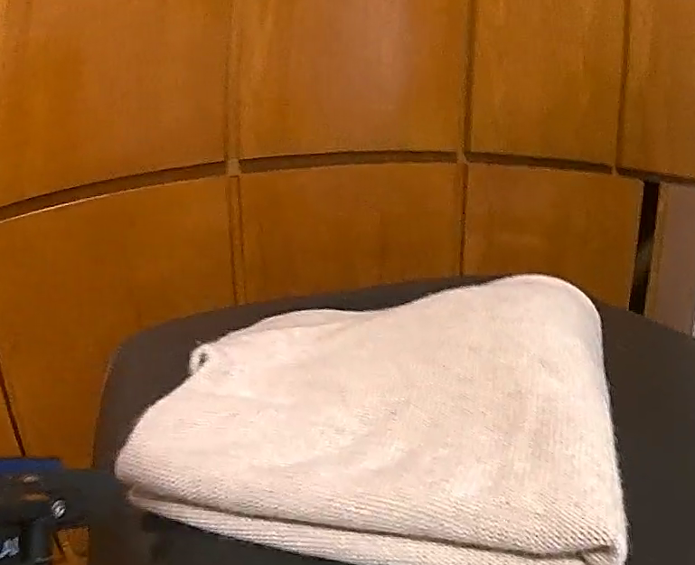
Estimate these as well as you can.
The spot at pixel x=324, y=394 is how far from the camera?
That's 28.4 cm.
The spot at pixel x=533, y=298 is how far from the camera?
That's 31.3 cm.
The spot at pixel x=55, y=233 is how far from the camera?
That's 76.2 cm.
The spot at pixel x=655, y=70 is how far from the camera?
That's 111.8 cm.
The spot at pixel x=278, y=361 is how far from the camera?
That's 32.4 cm.
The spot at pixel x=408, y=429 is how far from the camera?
That's 24.3 cm.
